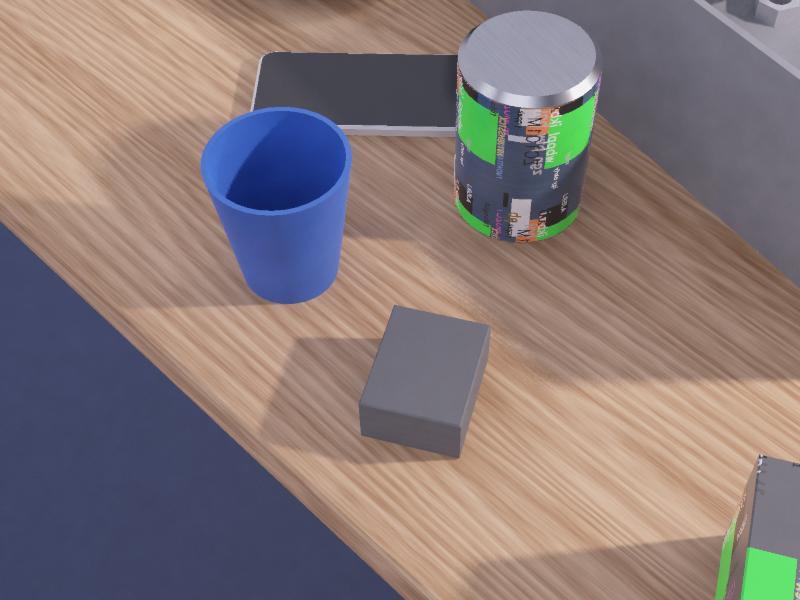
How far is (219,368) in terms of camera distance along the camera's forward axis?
2.033ft

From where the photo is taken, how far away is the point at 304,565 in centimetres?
139.1

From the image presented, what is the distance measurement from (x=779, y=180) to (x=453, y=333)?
0.625ft

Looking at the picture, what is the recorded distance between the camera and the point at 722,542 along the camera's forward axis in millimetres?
555

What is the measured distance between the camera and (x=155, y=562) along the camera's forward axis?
1396 mm

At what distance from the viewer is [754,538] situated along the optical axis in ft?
1.55

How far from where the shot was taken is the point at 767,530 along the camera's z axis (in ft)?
1.56

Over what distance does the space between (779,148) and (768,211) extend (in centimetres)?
4.3

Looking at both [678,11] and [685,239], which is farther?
[685,239]

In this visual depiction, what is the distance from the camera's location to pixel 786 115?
592 mm

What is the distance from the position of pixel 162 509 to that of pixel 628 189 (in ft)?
3.00

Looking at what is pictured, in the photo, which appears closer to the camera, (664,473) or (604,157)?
(664,473)

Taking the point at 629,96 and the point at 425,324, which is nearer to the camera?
the point at 425,324

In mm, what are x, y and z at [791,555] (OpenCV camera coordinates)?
(155, 101, 469)

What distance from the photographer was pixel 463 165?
0.64 metres

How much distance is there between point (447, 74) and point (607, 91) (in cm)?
10.1

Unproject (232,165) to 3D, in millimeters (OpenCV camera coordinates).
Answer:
(-88, -71, 623)

